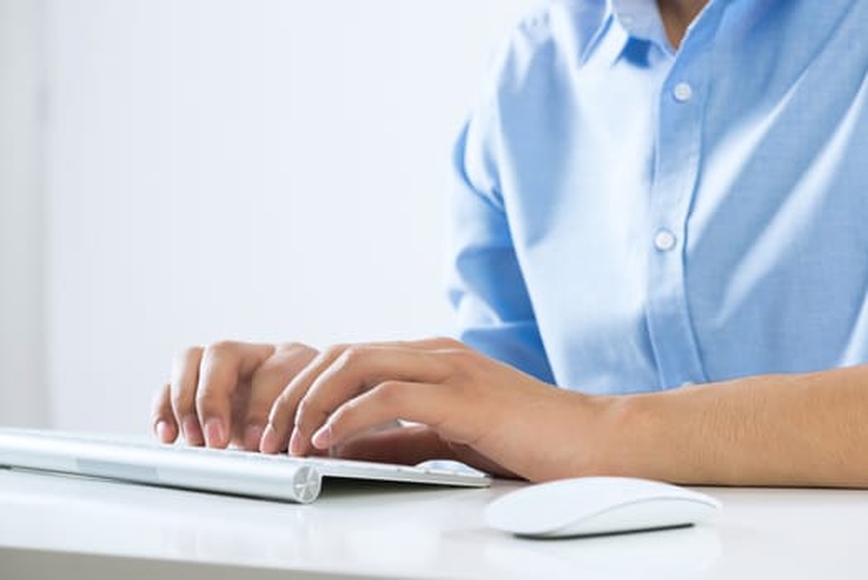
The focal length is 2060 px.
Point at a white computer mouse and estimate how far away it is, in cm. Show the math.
Location: (598, 507)
Endpoints: (486, 511), (719, 502)
Span in the image = √((719 - 486)² + (511 - 502)²) = 233 px
True span ≈ 11.0 cm
Distance = focal length · true span / span in the image = 2060 · 11.0 / 233 = 97.3 cm
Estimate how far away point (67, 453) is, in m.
1.17
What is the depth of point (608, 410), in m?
1.18
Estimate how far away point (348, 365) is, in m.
1.17
